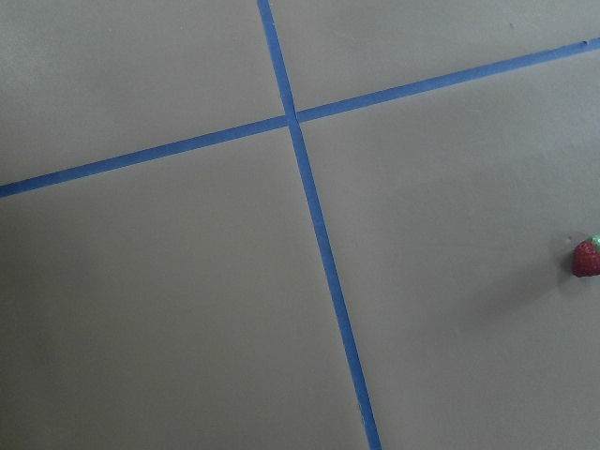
- camera-to-point (139, 386) distance: 368 mm
- distance from camera to point (53, 201): 372 mm
- sensor-to-point (57, 46) distance: 376 mm
- camera depth of point (398, 182): 376 mm
